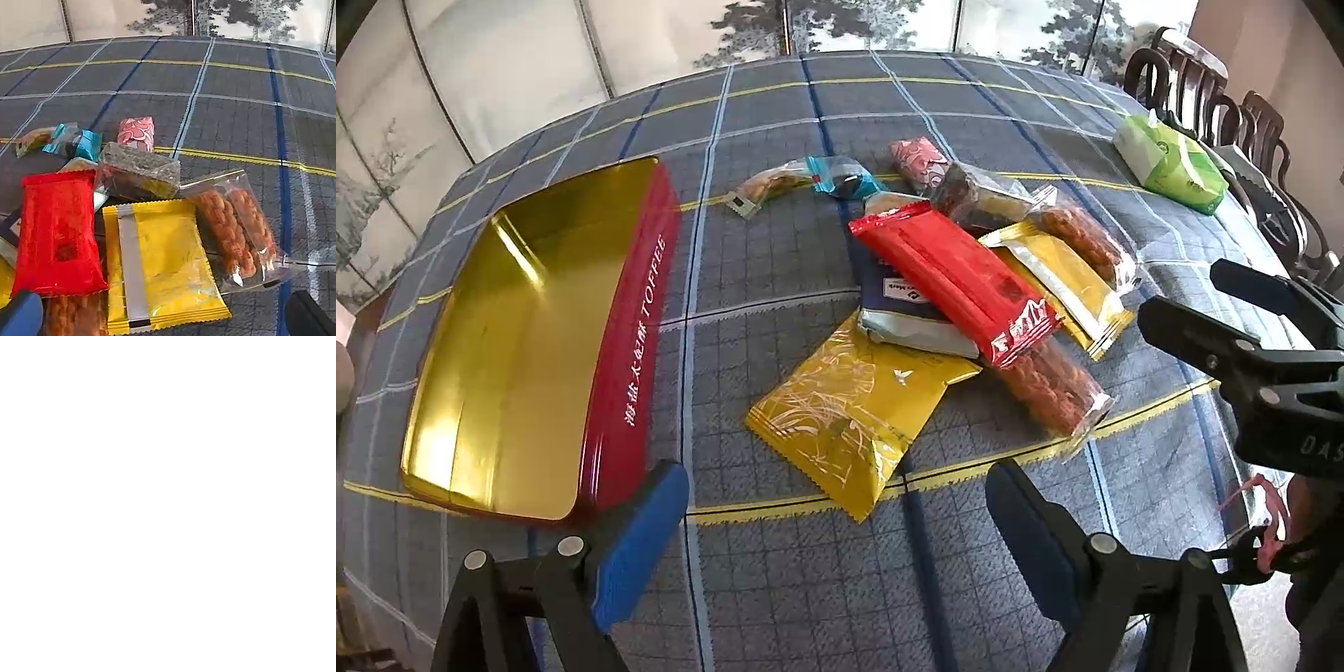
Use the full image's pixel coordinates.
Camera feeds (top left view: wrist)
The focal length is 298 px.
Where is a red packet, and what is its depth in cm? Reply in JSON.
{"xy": [59, 230], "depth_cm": 19.1}
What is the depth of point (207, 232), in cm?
21.4
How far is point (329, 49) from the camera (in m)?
0.86
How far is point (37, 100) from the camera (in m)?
0.39
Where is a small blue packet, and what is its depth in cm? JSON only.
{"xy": [74, 143], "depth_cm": 27.4}
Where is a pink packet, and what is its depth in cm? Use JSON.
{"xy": [136, 133], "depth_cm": 26.9}
